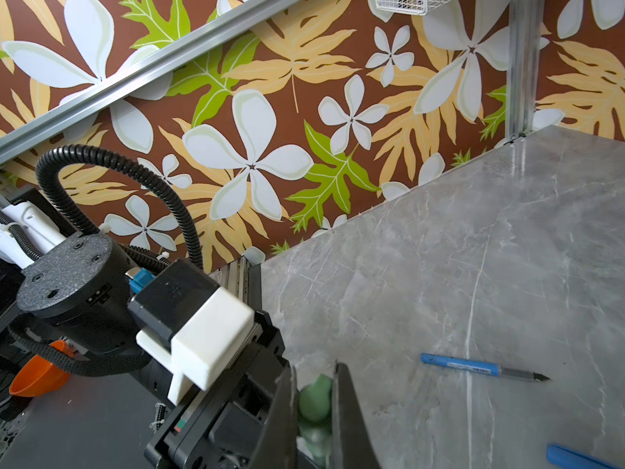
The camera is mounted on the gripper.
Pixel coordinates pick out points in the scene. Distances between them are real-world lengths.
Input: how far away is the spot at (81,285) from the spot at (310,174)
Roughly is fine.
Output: A straight line from the spot at (310,174) to the spot at (81,285) would be 50 cm long.
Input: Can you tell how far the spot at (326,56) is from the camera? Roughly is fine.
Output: The spot at (326,56) appears at a camera distance of 49 cm.
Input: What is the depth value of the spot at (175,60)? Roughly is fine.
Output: By my estimate, the spot at (175,60) is 42 cm from the camera.
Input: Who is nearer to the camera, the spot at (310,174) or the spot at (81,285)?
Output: Of the spot at (310,174) and the spot at (81,285), the camera is closer to the spot at (81,285).
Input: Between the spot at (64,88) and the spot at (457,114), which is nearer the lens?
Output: Comparing the spot at (457,114) with the spot at (64,88), the nearer to the camera is the spot at (64,88).
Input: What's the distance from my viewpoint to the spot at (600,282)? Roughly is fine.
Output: Seen from the camera, the spot at (600,282) lies at a depth of 33 cm.
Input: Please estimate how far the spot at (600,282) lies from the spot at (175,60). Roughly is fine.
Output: Taking depth into account, the spot at (600,282) and the spot at (175,60) are 66 cm apart.
